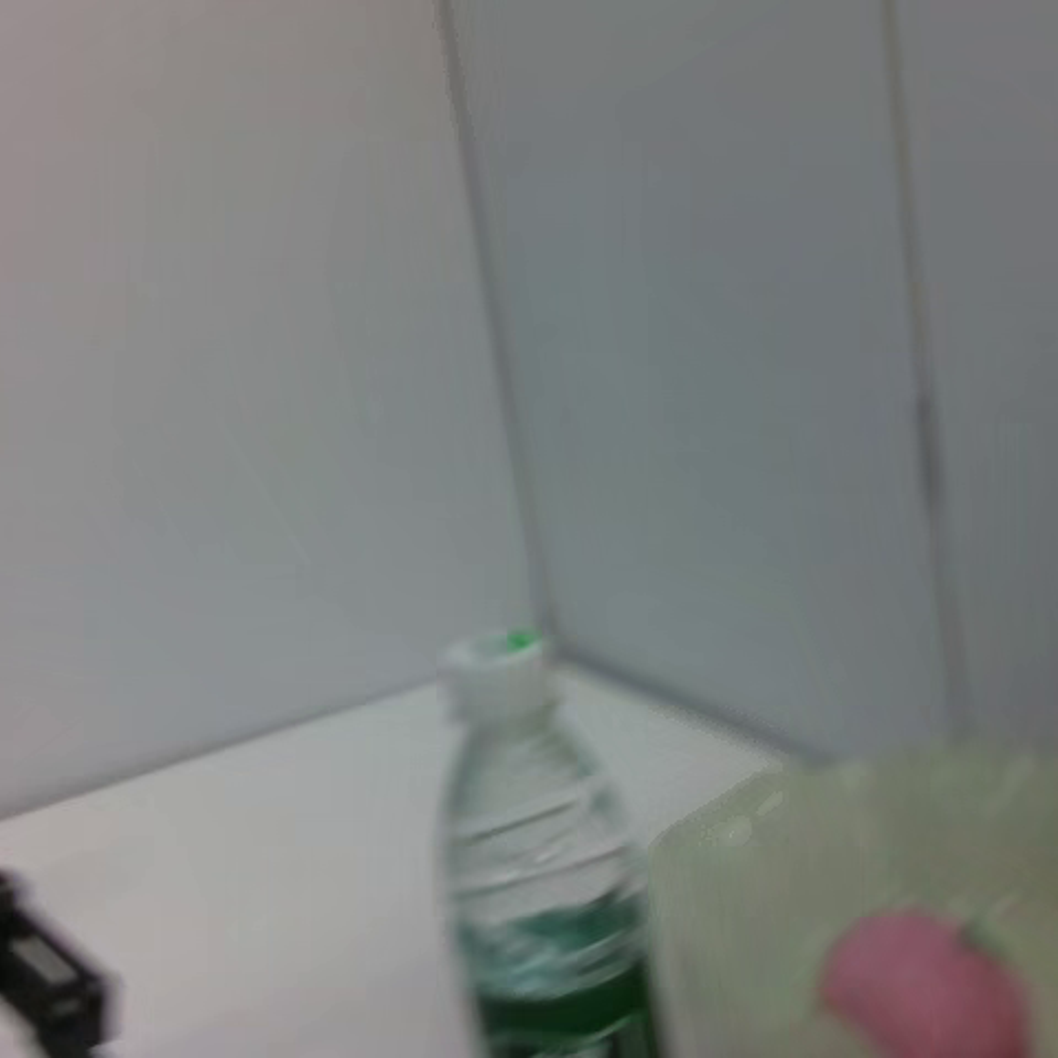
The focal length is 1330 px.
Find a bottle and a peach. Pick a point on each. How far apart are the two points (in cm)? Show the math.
Bottle: pixel (530, 862), depth ~ 37.3 cm
Peach: pixel (915, 984), depth ~ 40.2 cm
Offset in the image plane ~ 12.3 cm
Depth offset = 40.2 - 37.3 = 2.9 cm
Total distance = sqrt(offset in the image plane**2 + depth offset**2) = sqrt(12.3**2 + 2.9**2) = 12.6 cm
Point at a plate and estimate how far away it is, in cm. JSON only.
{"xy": [794, 862], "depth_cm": 53.5}
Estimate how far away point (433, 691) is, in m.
0.896
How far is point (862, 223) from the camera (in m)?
0.561
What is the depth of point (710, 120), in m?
0.632
